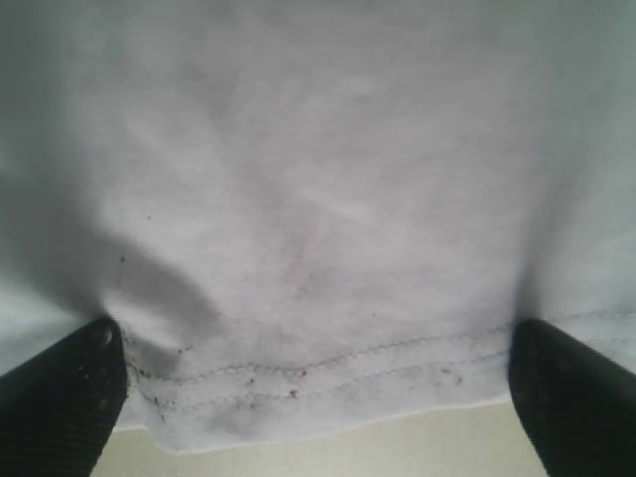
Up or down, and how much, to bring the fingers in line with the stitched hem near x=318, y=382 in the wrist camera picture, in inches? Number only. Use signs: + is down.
+0.4
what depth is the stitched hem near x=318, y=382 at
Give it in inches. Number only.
4.9
